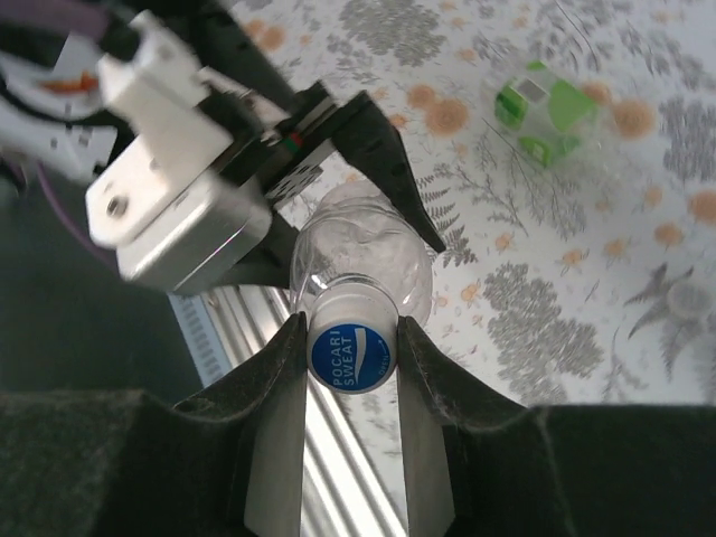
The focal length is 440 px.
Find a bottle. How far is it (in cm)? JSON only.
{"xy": [366, 257], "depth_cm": 17.9}
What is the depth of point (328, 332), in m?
0.121
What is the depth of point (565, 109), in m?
0.374
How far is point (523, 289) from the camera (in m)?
0.406
